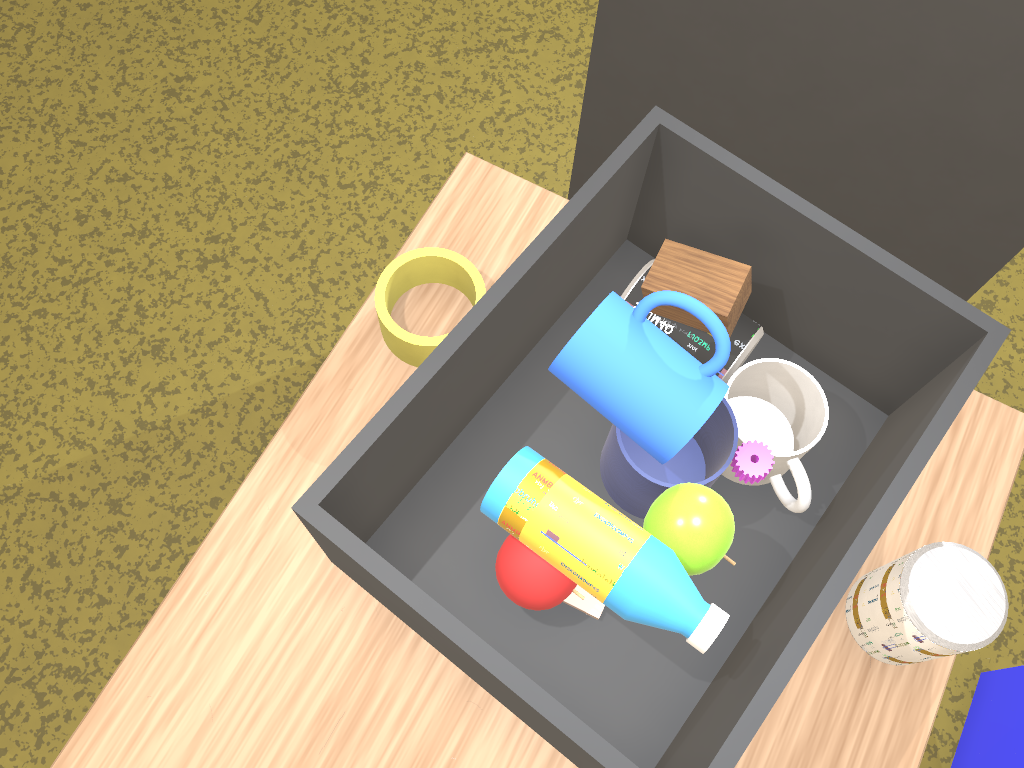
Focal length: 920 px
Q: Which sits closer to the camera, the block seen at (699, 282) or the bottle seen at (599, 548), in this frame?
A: the bottle
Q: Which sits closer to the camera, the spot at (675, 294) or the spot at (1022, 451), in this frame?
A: the spot at (675, 294)
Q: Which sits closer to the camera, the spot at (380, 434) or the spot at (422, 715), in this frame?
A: the spot at (380, 434)
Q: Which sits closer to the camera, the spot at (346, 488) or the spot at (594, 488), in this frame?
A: the spot at (346, 488)
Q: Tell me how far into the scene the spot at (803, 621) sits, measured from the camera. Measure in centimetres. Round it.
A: 56cm
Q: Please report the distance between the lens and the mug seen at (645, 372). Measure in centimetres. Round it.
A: 62cm
